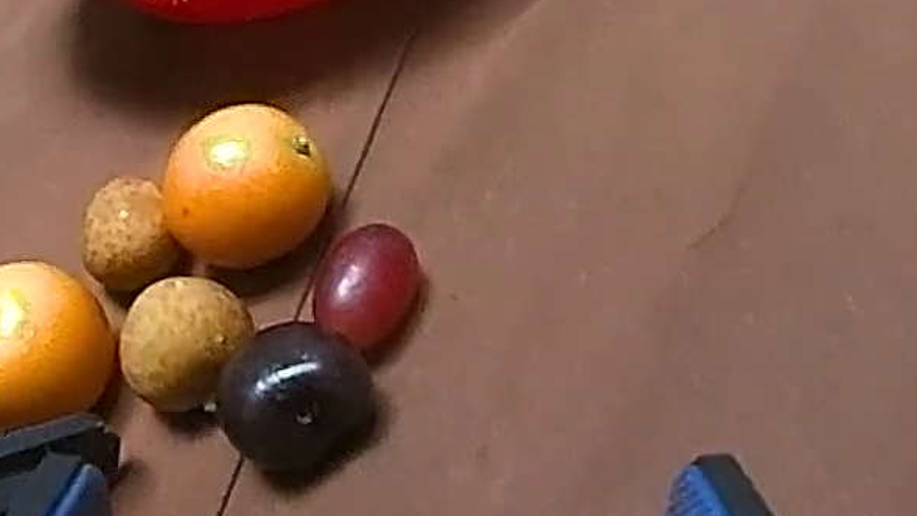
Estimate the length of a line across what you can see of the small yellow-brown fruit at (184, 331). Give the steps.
Physical span ≈ 2.8 cm
Edges: (141, 397), (216, 283)
Apparent span = sqrt((216 - 141)^2 + (397 - 283)^2) = 136 px
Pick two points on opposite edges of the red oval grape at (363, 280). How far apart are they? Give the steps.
Physical span ≈ 2.0 cm
Edges: (324, 258), (412, 307)
Apparent span = sqrt((412 - 324)^2 + (307 - 258)^2) = 101 px
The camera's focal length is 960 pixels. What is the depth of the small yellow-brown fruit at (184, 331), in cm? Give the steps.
Depth = focal length * physical span / apparent span = 960 * 2.8 / 136 = 19.8 cm
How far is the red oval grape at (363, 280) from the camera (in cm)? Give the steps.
Depth = focal length * physical span / apparent span = 960 * 2.0 / 101 = 19.0 cm
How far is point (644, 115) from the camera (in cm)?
20.9
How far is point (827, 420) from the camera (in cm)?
15.0
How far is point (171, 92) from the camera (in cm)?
27.7
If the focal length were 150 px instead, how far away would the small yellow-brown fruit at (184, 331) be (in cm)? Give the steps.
Depth = focal length * physical span / apparent span = 150 * 2.8 / 136 = 3.1 cm
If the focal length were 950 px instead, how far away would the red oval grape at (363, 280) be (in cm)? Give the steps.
Depth = focal length * physical span / apparent span = 950 * 2.0 / 101 = 18.8 cm
